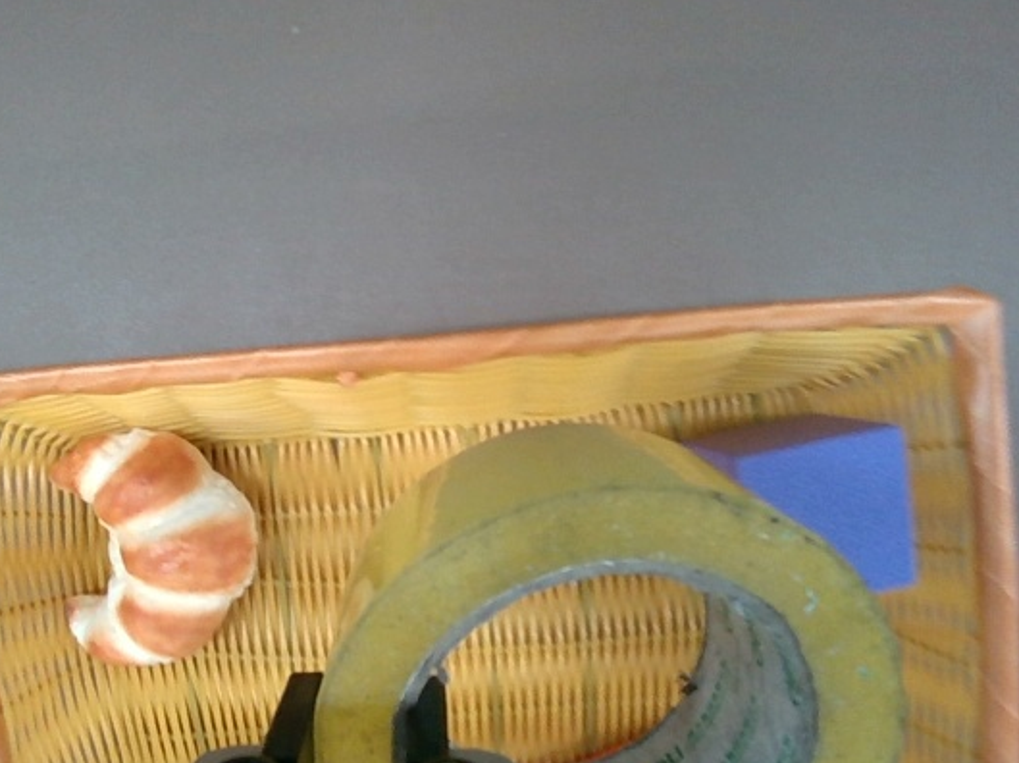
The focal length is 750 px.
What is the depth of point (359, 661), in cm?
13.7
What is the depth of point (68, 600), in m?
0.323
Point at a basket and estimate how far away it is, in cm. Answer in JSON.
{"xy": [320, 432], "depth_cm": 32.7}
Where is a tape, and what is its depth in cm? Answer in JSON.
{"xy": [775, 760], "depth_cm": 15.3}
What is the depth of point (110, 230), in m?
0.324
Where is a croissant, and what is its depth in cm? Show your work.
Location: (183, 542)
Endpoints: (145, 430), (171, 660)
Size in the image = √((171 − 145)² + (660 − 430)²) = 231 px
Actual size ≈ 9.4 cm
Depth = focal length × actual size / size in the image = 750 × 9.4 / 231 = 30.5 cm
